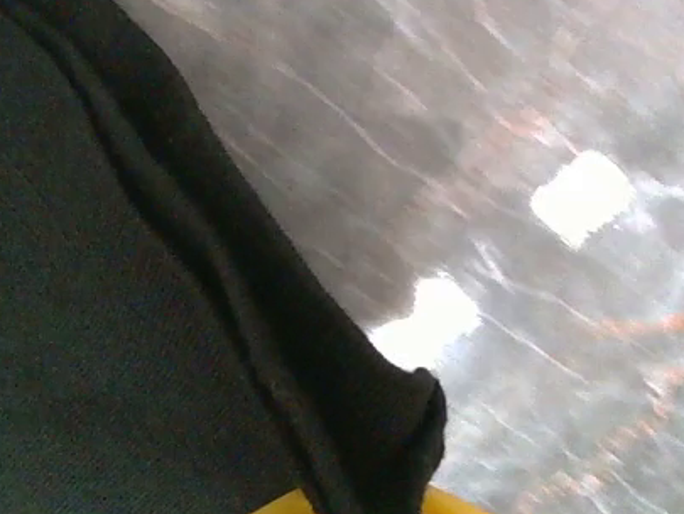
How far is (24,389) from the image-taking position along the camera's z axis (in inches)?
4.54

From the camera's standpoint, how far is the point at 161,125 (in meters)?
0.10

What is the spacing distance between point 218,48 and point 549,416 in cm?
9.0

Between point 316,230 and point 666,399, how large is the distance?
7.7 cm

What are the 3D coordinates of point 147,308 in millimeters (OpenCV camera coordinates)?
(-32, 8, 109)

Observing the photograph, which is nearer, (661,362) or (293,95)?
(293,95)

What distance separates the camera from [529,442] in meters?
0.13

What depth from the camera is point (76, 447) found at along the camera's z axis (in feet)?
0.39

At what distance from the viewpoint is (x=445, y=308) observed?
0.383 ft

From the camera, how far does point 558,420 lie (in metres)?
0.13

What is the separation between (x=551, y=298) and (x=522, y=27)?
0.05 meters

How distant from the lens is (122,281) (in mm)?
108

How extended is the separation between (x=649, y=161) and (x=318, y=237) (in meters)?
0.06

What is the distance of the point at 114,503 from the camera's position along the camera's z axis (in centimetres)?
12.3

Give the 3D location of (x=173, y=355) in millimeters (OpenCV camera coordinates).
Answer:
(-28, 17, 112)

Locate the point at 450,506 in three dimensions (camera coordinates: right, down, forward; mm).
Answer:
(13, 31, 80)

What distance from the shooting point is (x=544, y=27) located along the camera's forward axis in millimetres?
100

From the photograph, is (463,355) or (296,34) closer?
(296,34)

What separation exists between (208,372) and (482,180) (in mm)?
56

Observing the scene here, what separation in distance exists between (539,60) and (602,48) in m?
0.01
